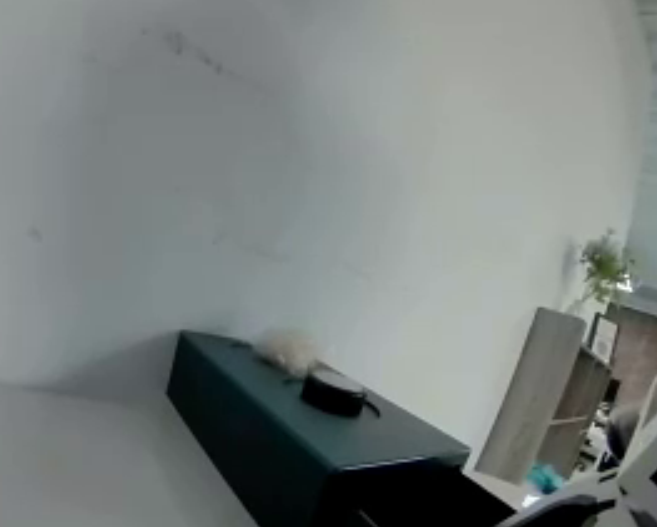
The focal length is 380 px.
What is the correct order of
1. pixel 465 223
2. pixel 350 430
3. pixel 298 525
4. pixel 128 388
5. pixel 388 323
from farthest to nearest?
1. pixel 465 223
2. pixel 388 323
3. pixel 128 388
4. pixel 350 430
5. pixel 298 525

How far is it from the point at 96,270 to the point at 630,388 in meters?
6.69

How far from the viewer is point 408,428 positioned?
0.26 metres

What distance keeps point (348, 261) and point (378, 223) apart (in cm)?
6.6

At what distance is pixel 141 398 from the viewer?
311mm

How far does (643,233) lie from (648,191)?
32.43 inches

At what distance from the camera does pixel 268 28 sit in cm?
35.7

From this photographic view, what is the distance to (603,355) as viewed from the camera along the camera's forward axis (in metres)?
1.39

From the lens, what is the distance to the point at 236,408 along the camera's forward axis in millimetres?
235

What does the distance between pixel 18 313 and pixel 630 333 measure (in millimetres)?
6816

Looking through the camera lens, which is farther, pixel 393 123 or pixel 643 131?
pixel 643 131

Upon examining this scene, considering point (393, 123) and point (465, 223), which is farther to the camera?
point (465, 223)

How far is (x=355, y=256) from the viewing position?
0.47m

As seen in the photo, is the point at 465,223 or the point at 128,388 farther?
the point at 465,223

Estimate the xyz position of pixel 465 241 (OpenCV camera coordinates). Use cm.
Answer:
(23.0, -4.3, 62.8)

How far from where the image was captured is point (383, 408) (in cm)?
28.9

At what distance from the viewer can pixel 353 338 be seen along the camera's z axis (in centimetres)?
49.2

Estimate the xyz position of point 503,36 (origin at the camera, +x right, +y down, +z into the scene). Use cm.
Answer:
(30.2, -41.3, 62.0)

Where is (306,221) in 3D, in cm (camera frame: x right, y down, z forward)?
(-2.4, -4.7, 41.8)

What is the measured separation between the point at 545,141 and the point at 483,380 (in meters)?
0.55

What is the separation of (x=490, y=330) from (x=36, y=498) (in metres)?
0.79

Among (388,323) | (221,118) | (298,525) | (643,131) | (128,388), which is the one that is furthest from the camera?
(643,131)

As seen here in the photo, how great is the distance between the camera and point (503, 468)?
83.8 cm
